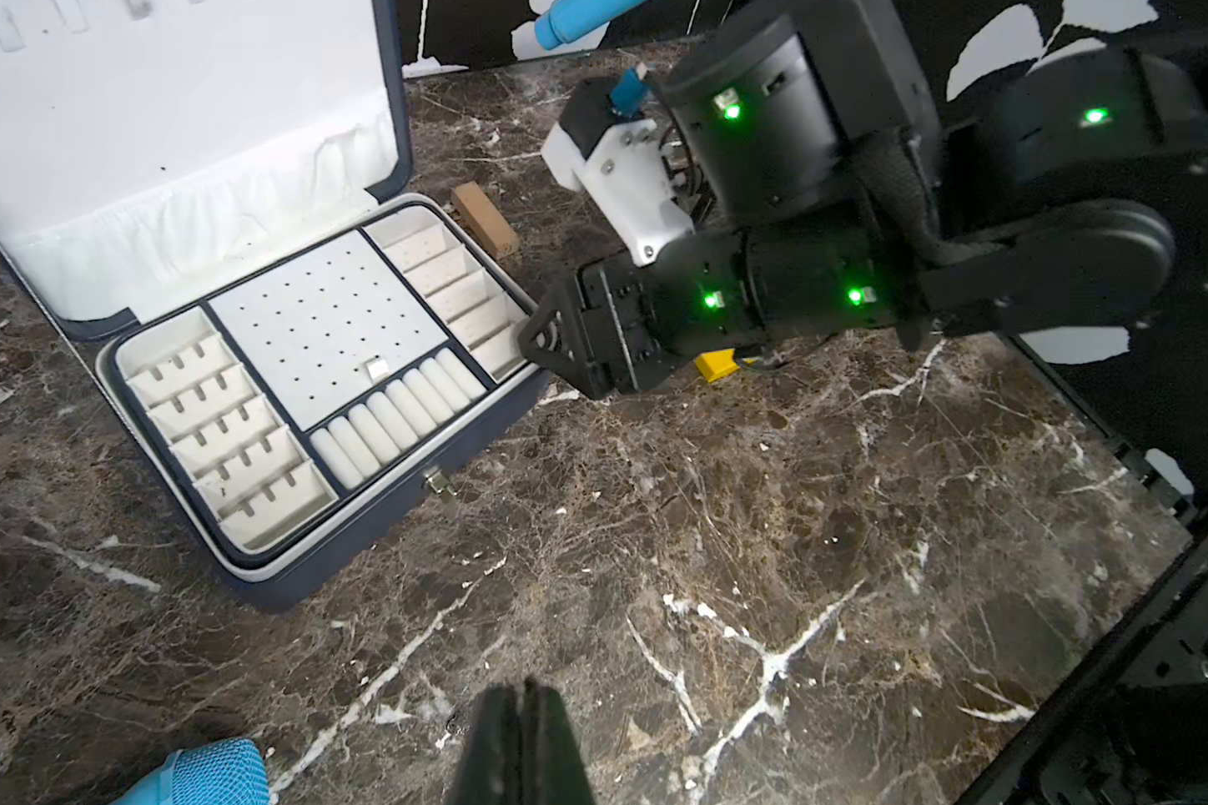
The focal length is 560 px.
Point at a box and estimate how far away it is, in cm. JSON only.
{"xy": [138, 77], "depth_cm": 27.9}
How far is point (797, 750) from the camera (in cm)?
34.3
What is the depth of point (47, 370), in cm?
37.2
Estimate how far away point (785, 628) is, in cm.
37.8
